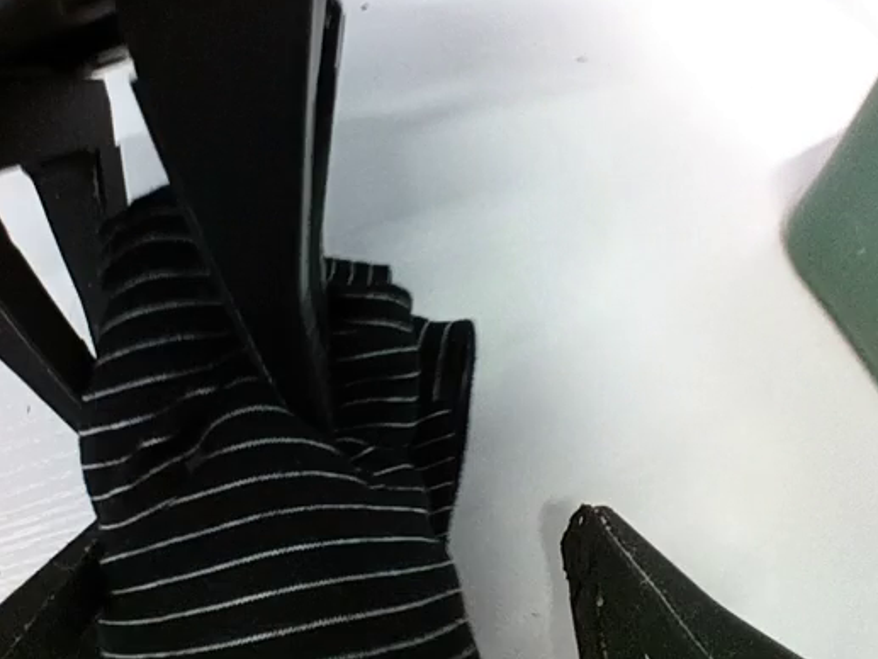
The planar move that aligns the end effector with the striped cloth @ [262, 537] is 1 cm to the left and 2 cm up.
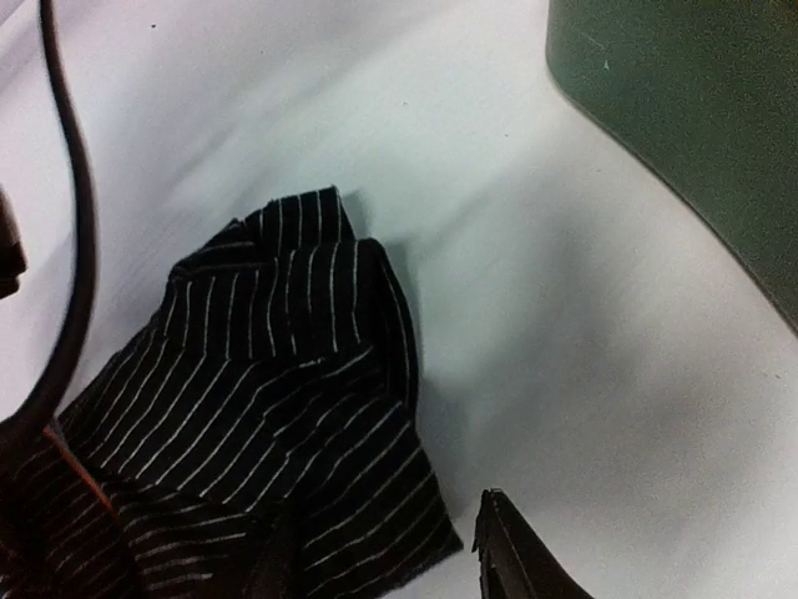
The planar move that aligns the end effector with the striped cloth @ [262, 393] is 3 cm to the left and 2 cm up.
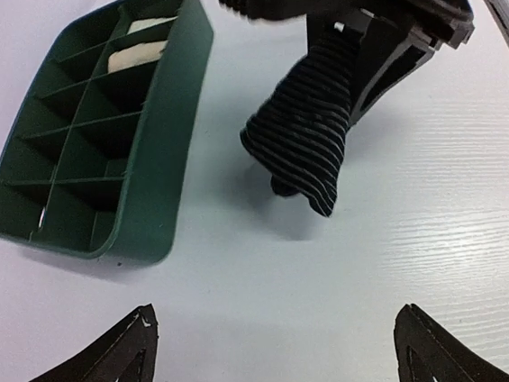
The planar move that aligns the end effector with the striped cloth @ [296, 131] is 1 cm to the right and 3 cm up.
